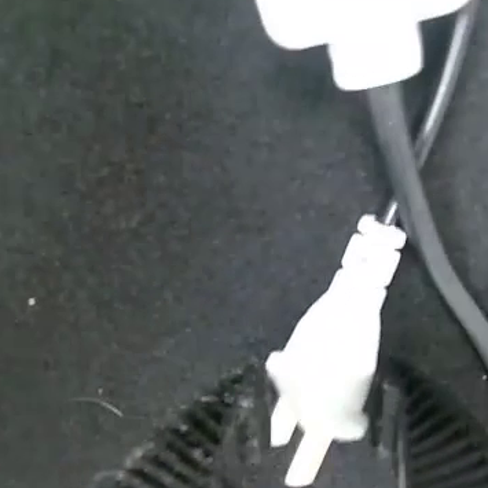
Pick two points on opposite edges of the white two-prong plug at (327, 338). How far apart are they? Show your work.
True span ~ 5.0 cm
Edge pixels: (298, 485), (346, 248)
Apparent span = sqrt((346 - 298)**2 + (485 - 248)**2) = 242 px
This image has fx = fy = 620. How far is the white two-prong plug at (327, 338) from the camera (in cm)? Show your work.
Depth = focal length * true span / apparent span = 620 * 5.0 / 242 = 12.8 cm
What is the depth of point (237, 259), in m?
0.12
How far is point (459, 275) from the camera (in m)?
0.12
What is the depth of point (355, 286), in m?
0.12
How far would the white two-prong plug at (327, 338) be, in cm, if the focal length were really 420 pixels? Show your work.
Depth = focal length * true span / apparent span = 420 * 5.0 / 242 = 8.7 cm
